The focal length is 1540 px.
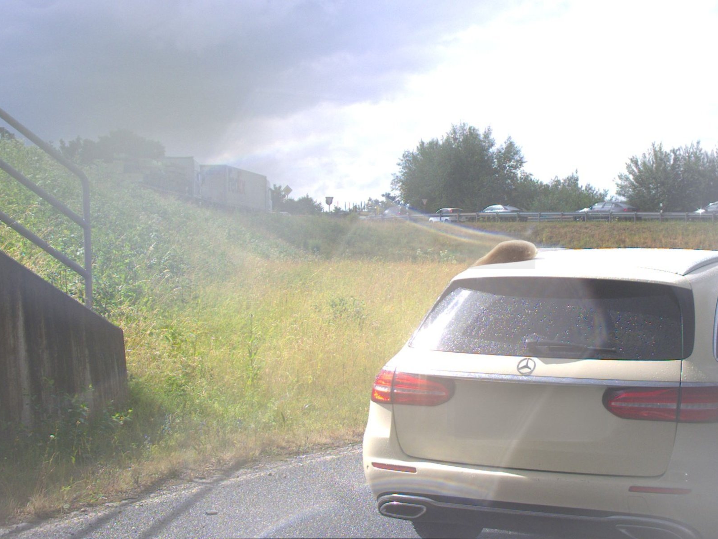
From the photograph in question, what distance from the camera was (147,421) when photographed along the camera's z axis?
1233 cm

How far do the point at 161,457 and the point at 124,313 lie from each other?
255 centimetres

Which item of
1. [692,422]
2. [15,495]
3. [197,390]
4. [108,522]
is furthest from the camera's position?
[197,390]

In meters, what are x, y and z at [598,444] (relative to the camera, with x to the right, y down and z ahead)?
(0.97, 0.70, 6.23)

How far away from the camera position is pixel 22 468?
10.6 m

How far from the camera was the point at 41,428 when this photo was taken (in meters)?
11.8

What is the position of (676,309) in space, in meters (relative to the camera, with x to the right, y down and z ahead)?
(1.31, 0.16, 6.36)

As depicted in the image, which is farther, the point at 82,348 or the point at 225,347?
the point at 225,347

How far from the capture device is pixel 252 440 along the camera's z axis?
11850 millimetres

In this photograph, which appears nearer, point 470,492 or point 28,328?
point 470,492

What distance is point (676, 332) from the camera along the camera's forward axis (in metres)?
6.31

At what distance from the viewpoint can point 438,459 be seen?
21.4 ft

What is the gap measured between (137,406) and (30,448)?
1.37 m

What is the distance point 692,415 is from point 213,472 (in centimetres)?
459

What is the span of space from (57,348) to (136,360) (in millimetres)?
1226

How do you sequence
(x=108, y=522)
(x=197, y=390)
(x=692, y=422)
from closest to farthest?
(x=692, y=422) → (x=108, y=522) → (x=197, y=390)

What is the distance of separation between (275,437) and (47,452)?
80.2 inches

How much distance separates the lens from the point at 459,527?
21.2ft

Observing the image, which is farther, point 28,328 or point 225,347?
point 225,347

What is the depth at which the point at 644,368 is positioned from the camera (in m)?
6.08

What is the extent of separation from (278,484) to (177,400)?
3.89 meters

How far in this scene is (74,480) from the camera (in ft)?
32.2

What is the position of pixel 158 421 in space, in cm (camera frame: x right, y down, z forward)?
(-163, 123, 1248)
